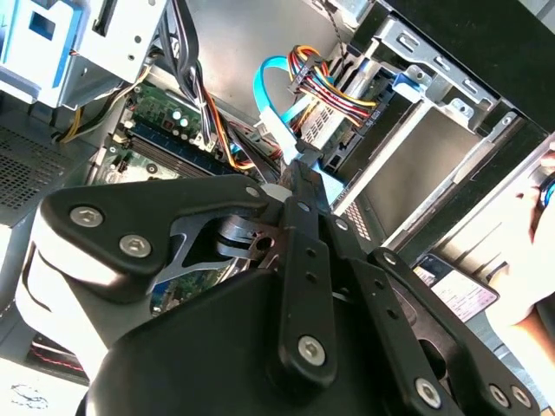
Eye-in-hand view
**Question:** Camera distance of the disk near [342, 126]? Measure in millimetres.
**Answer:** ~224 mm.

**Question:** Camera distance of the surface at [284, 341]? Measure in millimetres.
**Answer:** ~63 mm.

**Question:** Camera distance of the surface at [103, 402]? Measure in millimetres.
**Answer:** ~50 mm.

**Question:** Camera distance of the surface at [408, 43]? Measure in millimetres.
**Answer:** ~176 mm.

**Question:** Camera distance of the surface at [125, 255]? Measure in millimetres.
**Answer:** ~69 mm.

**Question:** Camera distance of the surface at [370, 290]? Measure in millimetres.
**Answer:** ~90 mm.

